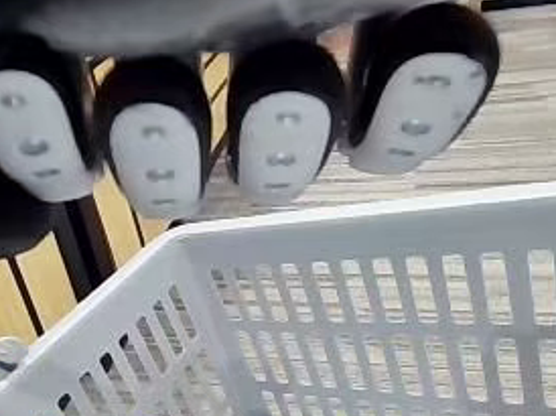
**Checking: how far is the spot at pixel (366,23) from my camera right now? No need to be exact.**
8 centimeters

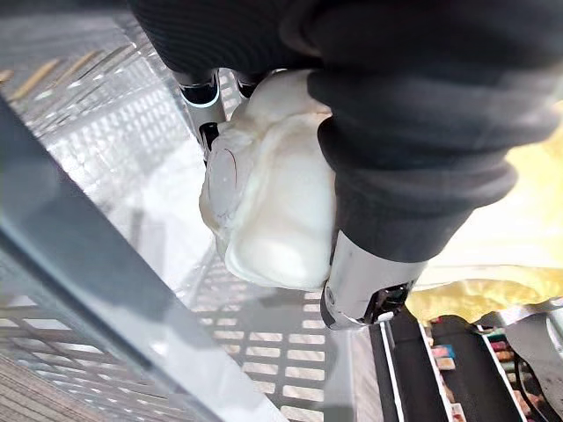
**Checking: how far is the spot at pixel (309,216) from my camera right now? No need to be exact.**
7 centimeters

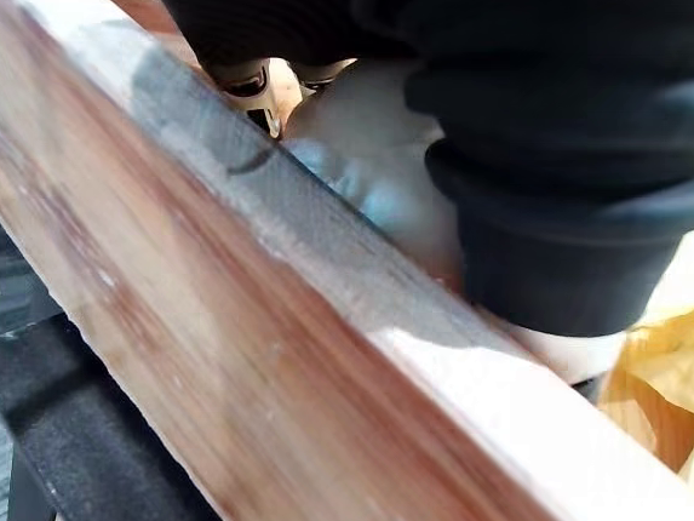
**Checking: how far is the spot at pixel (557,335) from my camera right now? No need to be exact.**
6 centimeters

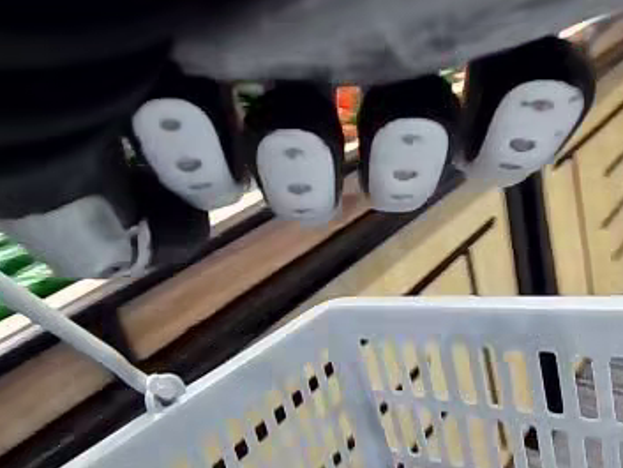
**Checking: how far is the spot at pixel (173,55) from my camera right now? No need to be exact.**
7 centimeters

